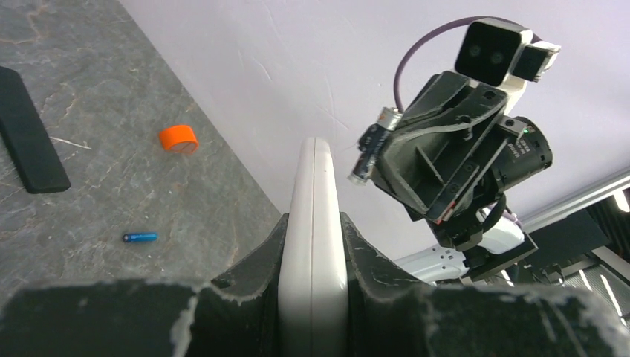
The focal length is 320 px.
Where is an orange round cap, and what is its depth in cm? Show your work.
Position in the image: (177, 139)
Opposite edges: (160, 139), (195, 139)
Apparent size = 195 - 160 = 35 px
True size: about 5.7 cm
Distance = focal length * true size / apparent size = 320 * 5.7 / 35 = 52.1 cm
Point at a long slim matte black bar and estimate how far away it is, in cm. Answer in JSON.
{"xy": [22, 130], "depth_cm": 33.4}
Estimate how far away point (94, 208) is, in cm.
36.8
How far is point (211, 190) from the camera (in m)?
0.595
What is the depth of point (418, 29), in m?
0.676
